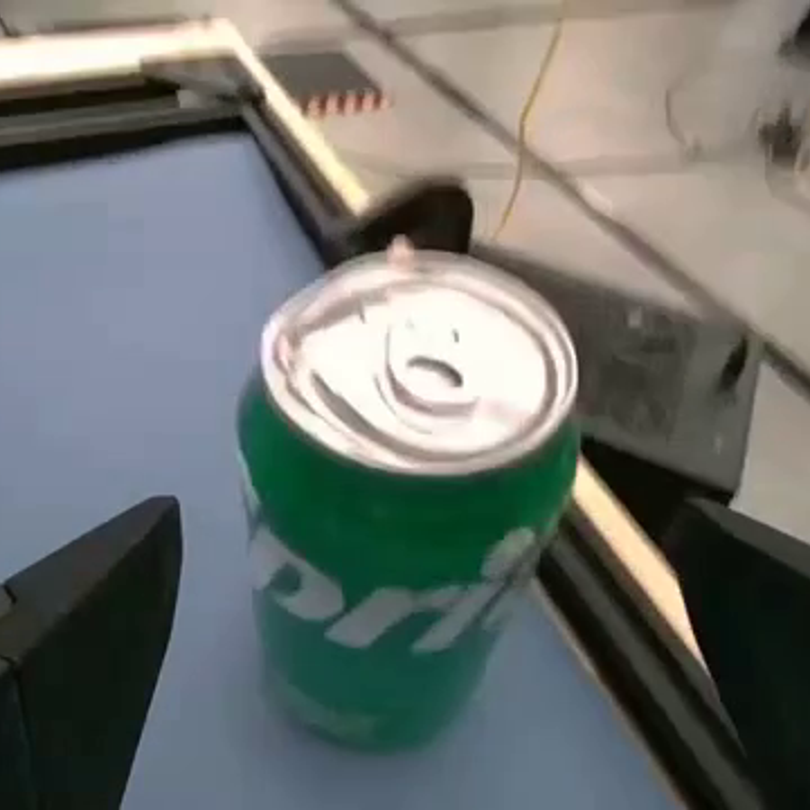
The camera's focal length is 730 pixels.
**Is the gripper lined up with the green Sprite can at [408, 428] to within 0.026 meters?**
Yes

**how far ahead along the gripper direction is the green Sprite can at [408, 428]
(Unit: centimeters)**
1.1 centimeters

